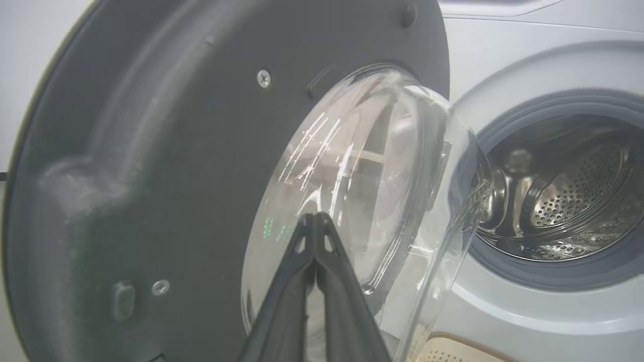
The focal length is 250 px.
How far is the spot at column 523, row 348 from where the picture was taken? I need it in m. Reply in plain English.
The distance from the camera to the spot at column 523, row 348 is 0.447 meters.
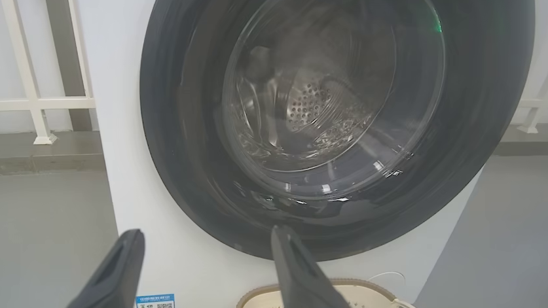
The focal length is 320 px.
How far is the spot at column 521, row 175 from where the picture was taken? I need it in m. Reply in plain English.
The distance from the camera to the spot at column 521, row 175 is 1.422 meters.
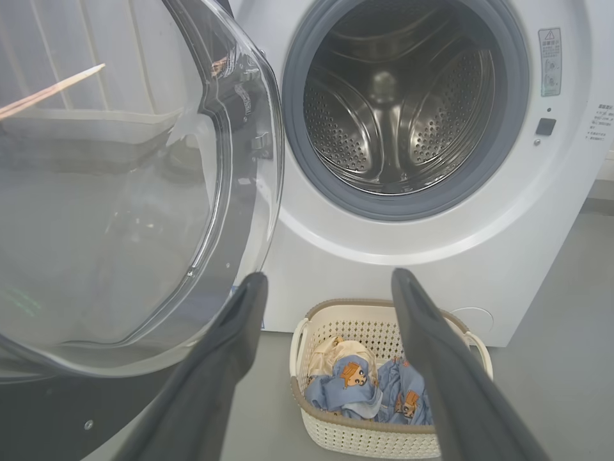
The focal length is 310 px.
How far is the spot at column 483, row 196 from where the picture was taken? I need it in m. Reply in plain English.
The distance from the camera to the spot at column 483, row 196 is 0.460 meters.
